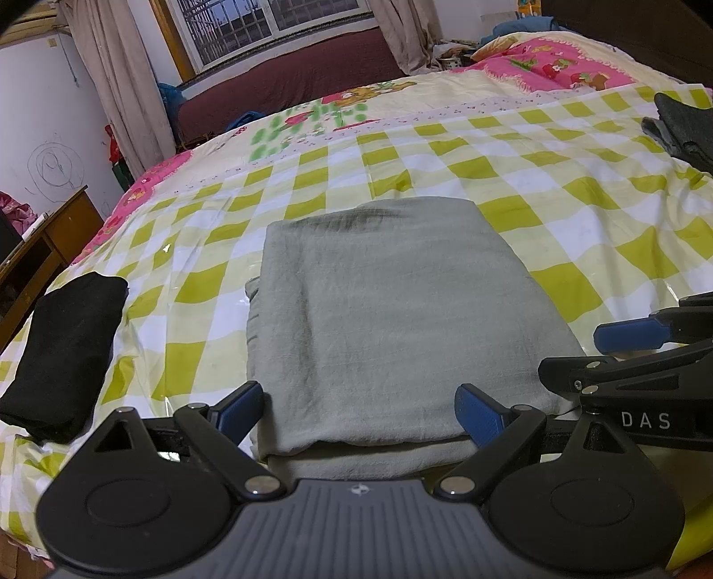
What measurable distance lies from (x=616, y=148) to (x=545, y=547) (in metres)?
0.551

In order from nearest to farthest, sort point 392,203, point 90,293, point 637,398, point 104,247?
point 637,398
point 392,203
point 90,293
point 104,247

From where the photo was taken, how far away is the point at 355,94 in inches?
38.59

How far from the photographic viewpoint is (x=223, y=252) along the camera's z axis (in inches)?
14.45

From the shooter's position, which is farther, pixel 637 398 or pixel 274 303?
pixel 274 303

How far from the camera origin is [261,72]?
69.08 inches

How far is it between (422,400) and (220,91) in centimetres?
249.8

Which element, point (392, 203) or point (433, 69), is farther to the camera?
point (433, 69)

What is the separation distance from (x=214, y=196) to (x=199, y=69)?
7.697ft

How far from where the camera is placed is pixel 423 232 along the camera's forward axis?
0.839ft

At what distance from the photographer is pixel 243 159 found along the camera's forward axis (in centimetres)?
70.3

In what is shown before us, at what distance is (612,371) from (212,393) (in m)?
0.247

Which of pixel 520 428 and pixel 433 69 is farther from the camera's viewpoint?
pixel 433 69

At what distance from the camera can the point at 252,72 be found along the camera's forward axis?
1.761m

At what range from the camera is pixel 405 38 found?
1.581 meters

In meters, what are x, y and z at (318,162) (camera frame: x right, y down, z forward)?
(-0.072, -0.254, 0.527)

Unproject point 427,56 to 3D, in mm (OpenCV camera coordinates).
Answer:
(445, -1695, 1699)

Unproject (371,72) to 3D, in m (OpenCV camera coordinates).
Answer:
(0.073, -1.558, 1.762)

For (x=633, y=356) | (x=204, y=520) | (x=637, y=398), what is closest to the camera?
(x=204, y=520)

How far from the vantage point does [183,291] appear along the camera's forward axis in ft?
1.077

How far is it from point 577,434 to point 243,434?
0.384 ft

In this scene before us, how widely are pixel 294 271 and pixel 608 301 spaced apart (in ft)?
0.753

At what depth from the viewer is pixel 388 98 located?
0.785 meters
